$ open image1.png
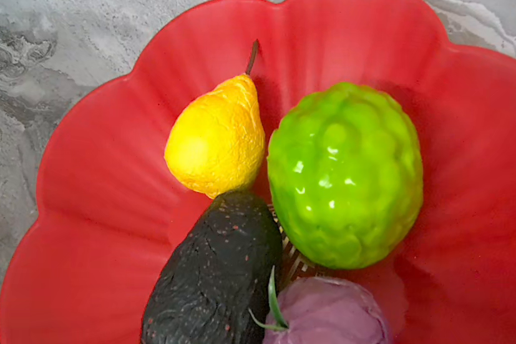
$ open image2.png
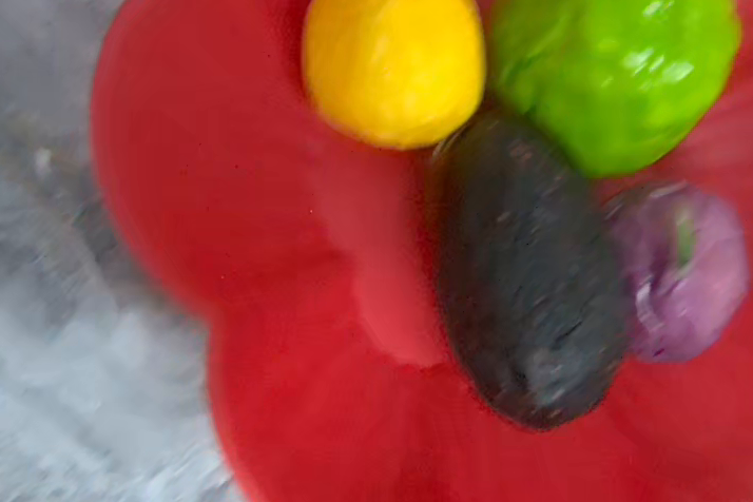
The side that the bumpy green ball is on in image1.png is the right.
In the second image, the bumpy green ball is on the right.
